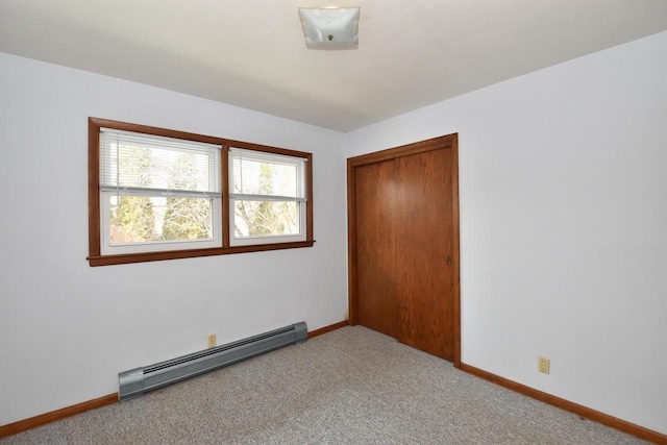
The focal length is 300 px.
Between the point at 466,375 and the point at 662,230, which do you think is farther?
the point at 466,375

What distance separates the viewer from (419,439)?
184 centimetres

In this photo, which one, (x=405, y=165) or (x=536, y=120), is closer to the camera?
(x=536, y=120)

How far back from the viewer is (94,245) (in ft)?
7.13

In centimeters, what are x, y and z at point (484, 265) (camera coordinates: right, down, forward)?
(127, 36, 255)

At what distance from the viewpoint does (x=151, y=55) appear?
197 centimetres

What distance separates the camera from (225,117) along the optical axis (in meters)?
2.83

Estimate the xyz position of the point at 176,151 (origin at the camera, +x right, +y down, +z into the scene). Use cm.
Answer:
(-135, -61, 259)

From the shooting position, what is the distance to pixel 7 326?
1.92 metres

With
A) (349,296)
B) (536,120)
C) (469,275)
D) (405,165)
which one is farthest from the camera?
(349,296)

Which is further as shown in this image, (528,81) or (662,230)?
(528,81)

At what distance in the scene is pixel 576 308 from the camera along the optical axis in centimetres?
208

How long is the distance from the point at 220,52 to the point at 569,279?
281 cm

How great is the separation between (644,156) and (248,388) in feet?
10.3

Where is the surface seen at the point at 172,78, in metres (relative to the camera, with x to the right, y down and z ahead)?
(-1.23, -1.10, 2.30)

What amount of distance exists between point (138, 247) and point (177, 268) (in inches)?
13.4

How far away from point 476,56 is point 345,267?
8.56ft

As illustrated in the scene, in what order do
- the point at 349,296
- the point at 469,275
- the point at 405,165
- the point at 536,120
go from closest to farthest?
the point at 536,120
the point at 469,275
the point at 405,165
the point at 349,296

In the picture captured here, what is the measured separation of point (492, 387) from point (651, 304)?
1.20m

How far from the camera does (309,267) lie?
3457 mm

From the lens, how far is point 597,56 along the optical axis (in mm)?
1972

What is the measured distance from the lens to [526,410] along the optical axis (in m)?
2.10

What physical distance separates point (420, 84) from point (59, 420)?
3.57 m
